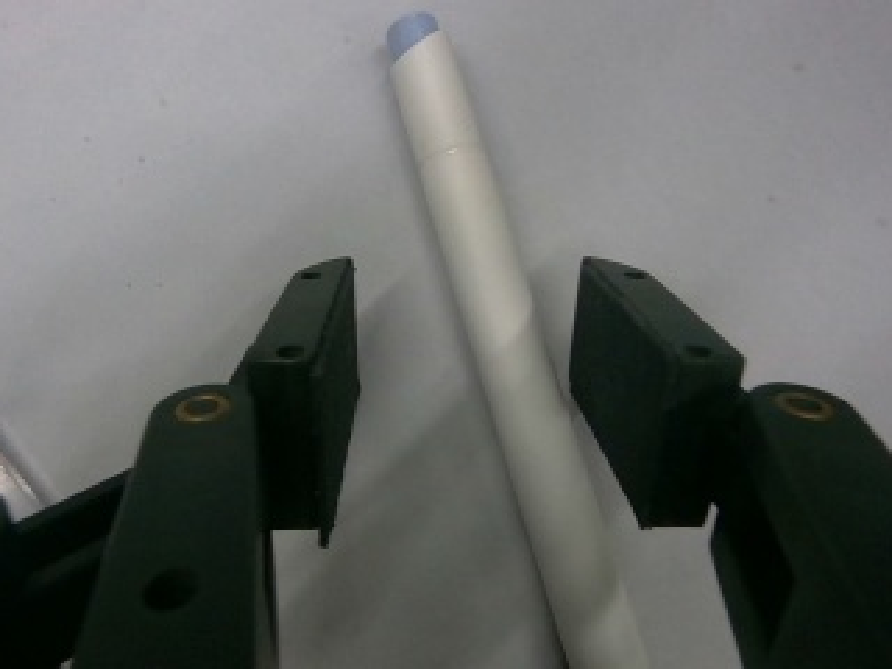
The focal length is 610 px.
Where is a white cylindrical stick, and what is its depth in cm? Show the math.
Pixel: (572, 550)
Edges: (477, 356), (538, 337)
Span in the image = sqrt((538 - 477)**2 + (356 - 337)**2) = 64 px
True span ~ 1.1 cm
Depth = focal length * true span / span in the image = 610 * 1.1 / 64 = 10.5 cm
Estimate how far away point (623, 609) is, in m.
0.095
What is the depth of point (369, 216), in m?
0.118
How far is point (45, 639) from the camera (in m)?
0.060
